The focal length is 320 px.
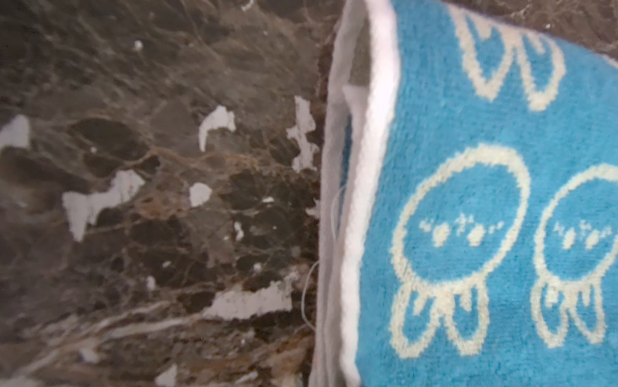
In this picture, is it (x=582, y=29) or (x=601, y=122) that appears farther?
(x=582, y=29)

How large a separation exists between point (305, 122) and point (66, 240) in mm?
69

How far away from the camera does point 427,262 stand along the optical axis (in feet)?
0.31

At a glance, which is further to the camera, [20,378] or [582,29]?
[582,29]

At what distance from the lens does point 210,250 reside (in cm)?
9.9

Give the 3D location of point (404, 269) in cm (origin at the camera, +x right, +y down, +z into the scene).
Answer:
(2.9, 2.1, 9.3)

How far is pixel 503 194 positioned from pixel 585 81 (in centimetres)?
4.1

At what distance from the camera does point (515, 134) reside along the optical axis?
0.294 ft

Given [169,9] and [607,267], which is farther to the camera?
[607,267]

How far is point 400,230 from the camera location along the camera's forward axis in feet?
0.29

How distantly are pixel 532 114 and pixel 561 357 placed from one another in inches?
3.54

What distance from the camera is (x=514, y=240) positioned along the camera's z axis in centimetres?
10.1

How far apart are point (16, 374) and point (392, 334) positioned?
10.0 centimetres

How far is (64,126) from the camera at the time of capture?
90mm

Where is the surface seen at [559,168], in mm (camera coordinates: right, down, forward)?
(82, -8, 97)

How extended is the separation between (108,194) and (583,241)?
0.16m

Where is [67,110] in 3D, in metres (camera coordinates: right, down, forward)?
(-0.058, -0.018, 0.090)

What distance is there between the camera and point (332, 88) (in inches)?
3.80

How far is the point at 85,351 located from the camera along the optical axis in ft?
0.31

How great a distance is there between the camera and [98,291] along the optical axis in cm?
9.4

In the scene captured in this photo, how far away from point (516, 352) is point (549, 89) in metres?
0.09
